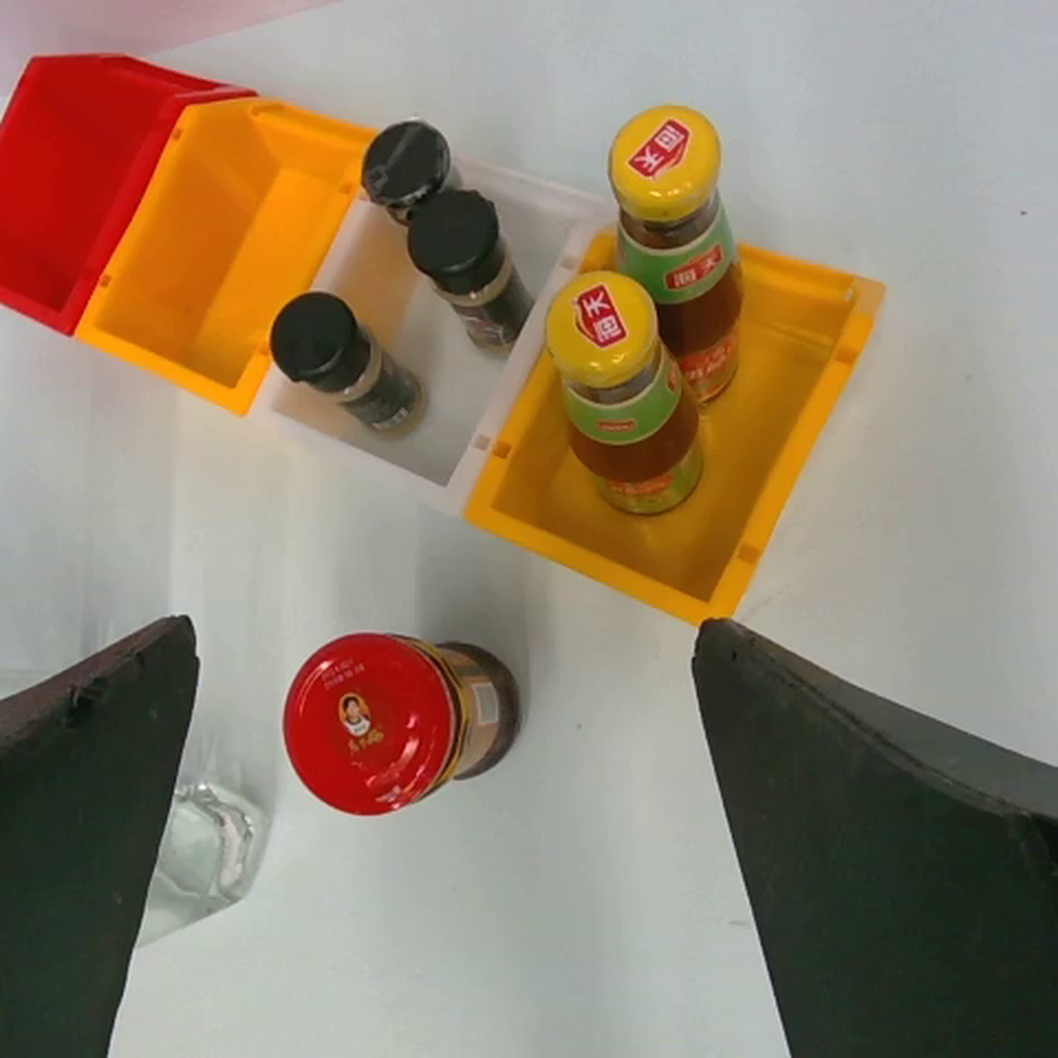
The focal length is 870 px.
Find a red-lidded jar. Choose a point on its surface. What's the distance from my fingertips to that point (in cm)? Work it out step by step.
Where the fingertips would meet: at (443, 632), depth ≈ 14.9 cm
Red-lidded jar: at (393, 717), depth ≈ 30.9 cm
Ahead = object depth − fingertip depth = 30.9 − 14.9 = 16.0 cm
Right of the fingertips ≈ -1.9 cm
Down from the fingertips ≈ 4.9 cm
Distance = √(ahead² + right² + down²) = √(16.0² + (-1.9)² + 4.9²) = 16.8 cm
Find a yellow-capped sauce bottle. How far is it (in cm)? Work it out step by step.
Location: (677, 252)
Edges: (619, 264), (734, 246)
Apparent size = √((734 − 619)² + (264 − 246)²) = 116 px
Actual size ≈ 4.0 cm
Distance from the camera = focal length × actual size ÷ apparent size = 870 × 4.0 ÷ 116 = 30.0 cm
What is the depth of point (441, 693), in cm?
30.7
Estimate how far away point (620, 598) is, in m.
0.425
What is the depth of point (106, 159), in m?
0.556
